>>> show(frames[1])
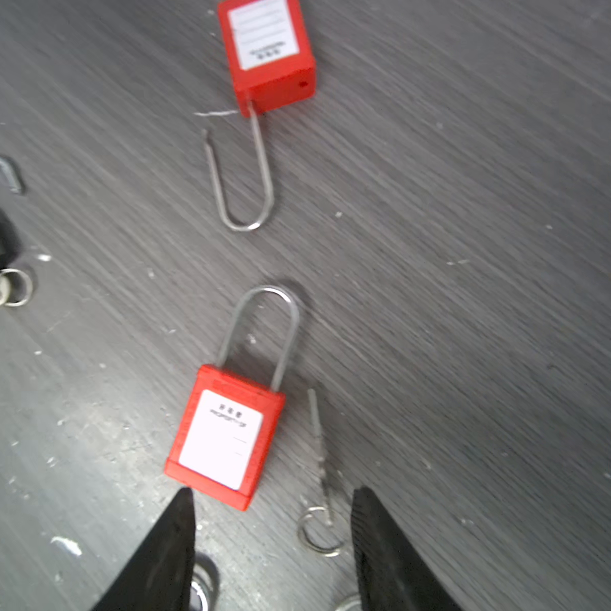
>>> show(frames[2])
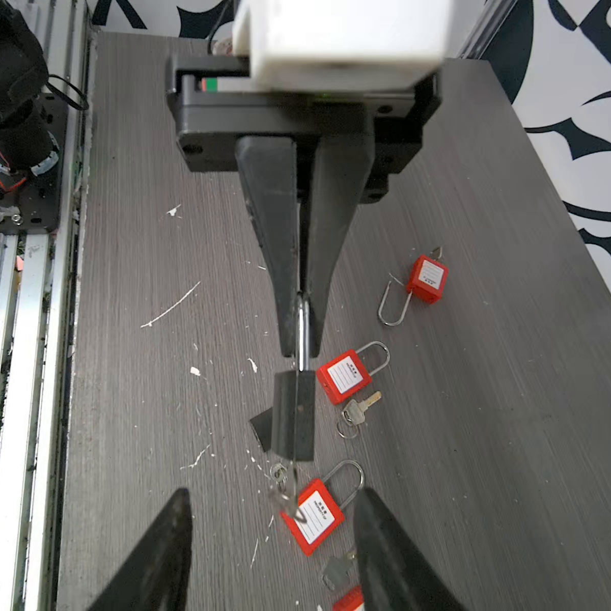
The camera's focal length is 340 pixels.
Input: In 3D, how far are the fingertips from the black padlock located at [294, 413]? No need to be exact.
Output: Roughly 3 cm.
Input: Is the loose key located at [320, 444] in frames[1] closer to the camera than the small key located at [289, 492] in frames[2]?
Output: Yes.
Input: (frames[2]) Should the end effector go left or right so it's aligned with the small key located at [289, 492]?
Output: Right.
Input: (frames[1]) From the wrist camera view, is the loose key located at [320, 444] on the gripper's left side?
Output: No.
